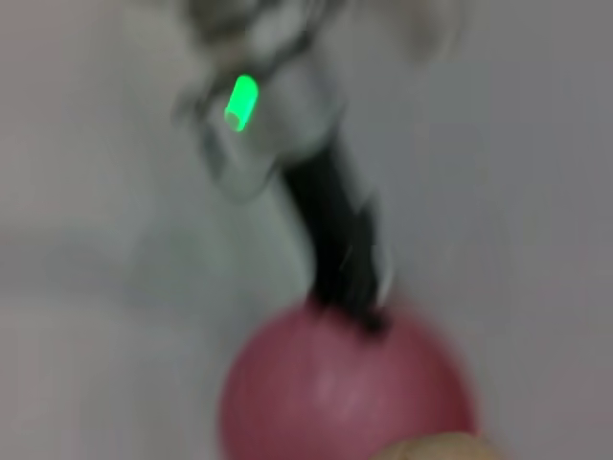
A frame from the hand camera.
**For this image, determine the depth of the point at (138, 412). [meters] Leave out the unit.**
0.419

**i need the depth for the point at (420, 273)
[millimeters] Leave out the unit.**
550

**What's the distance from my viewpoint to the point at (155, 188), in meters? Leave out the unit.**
0.538

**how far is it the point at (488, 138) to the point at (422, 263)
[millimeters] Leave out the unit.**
129

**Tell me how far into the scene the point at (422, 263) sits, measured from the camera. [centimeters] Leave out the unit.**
55.4

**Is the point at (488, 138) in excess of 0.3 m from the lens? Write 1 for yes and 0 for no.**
1

